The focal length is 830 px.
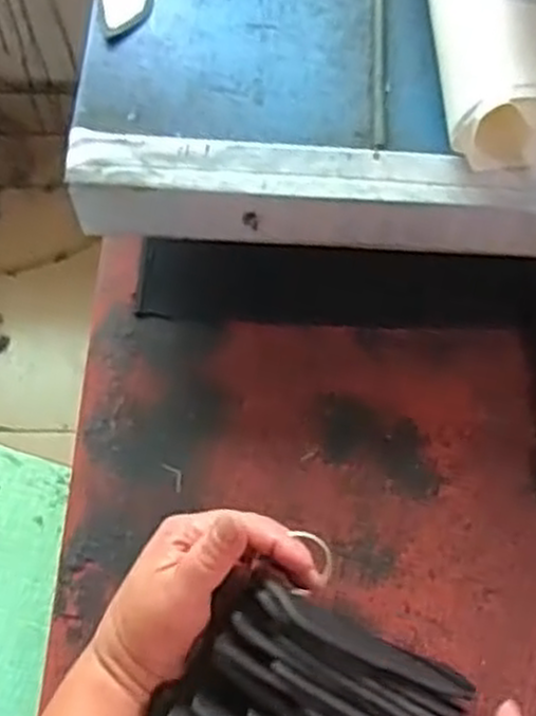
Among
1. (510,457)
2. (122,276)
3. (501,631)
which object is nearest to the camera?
(501,631)

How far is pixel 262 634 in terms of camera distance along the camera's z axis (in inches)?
15.92

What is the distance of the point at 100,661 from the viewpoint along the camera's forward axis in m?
0.415

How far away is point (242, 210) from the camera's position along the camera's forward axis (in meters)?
0.508

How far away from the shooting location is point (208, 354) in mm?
584

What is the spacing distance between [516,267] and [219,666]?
364 millimetres

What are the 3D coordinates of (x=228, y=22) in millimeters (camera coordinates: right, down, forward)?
(-22, -204, 547)

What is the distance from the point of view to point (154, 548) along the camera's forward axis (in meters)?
0.431

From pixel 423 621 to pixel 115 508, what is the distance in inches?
8.22

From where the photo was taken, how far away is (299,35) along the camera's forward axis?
542mm

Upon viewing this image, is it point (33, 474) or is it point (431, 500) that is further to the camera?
point (33, 474)

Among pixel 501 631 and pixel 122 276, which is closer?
pixel 501 631

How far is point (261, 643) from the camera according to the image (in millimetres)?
402

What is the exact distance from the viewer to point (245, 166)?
497 mm

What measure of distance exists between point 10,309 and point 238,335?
1.040 meters

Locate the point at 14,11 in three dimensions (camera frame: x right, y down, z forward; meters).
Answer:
(-0.408, -0.552, 1.453)

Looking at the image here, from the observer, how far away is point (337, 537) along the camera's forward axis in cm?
52.2

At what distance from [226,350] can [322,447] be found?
9.9 centimetres

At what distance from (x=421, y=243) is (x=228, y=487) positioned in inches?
7.75

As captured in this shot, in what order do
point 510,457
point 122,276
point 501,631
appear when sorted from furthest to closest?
point 122,276
point 510,457
point 501,631

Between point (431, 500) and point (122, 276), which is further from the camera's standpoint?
point (122, 276)

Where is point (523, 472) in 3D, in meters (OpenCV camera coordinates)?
(0.173, 0.078, 0.540)

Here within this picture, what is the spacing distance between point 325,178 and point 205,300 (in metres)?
0.162
